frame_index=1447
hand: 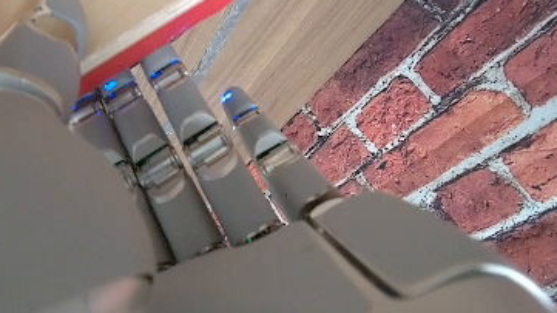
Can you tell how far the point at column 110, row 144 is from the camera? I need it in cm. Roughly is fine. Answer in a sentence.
From where the picture was taken, the point at column 110, row 144 is about 12 cm away.
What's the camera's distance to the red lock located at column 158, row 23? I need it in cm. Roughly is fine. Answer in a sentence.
The camera is separated from the red lock located at column 158, row 23 by 13 cm.
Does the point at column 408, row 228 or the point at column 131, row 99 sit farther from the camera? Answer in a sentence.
In this photo, of the point at column 408, row 228 and the point at column 131, row 99, the more distant one is the point at column 131, row 99.
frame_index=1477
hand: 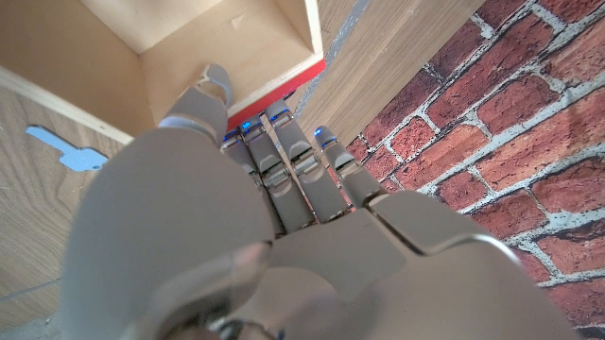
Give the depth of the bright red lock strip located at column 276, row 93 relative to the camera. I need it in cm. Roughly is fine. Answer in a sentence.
Along the camera's viewing axis, the bright red lock strip located at column 276, row 93 is 14 cm out.
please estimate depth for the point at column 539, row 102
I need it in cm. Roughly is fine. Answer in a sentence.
The point at column 539, row 102 appears at a camera distance of 33 cm.
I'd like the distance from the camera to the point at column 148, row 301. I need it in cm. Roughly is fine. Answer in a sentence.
In camera coordinates, the point at column 148, row 301 has a depth of 4 cm.
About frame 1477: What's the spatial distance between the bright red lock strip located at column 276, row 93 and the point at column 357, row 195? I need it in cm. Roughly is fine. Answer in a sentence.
The direct distance between the bright red lock strip located at column 276, row 93 and the point at column 357, row 195 works out to 8 cm.
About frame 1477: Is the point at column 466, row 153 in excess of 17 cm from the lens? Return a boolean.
true
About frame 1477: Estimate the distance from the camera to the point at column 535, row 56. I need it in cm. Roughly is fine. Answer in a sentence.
The picture puts the point at column 535, row 56 at a depth of 32 cm.
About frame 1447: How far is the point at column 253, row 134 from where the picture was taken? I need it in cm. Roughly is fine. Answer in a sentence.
The camera sees the point at column 253, row 134 at a depth of 14 cm.
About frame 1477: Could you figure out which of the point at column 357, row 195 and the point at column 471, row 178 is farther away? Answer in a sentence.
Of the point at column 357, row 195 and the point at column 471, row 178, the more distant from the viewpoint is the point at column 471, row 178.
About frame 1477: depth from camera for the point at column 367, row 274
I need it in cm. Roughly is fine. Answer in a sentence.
The point at column 367, row 274 has a depth from the camera of 6 cm.
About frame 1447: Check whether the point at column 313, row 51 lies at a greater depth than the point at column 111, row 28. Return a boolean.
true
